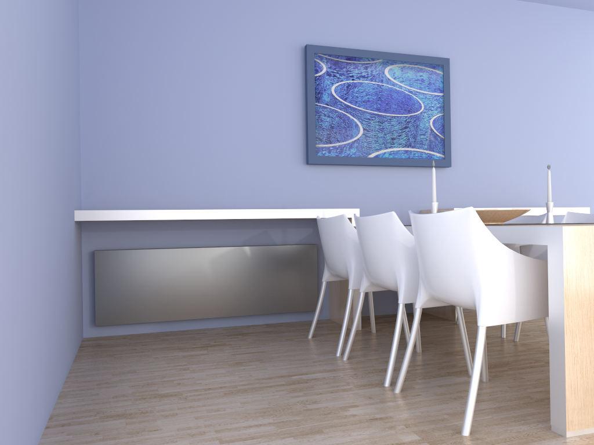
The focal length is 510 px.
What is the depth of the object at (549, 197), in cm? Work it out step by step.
Edges: (548, 164), (550, 223)
Physical size ≈ 34.1 cm
Size in pixels = √((550 - 548)² + (223 - 164)²) = 59 px
Depth = focal length × physical size / size in pixels = 510 × 34.1 / 59 = 294.8 cm
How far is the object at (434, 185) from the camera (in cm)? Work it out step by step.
Edges: (433, 161), (433, 213)
Physical size ≈ 27.7 cm
Size in pixels = 213 - 161 = 52 px
Depth = focal length × physical size / size in pixels = 510 × 27.7 / 52 = 271.7 cm
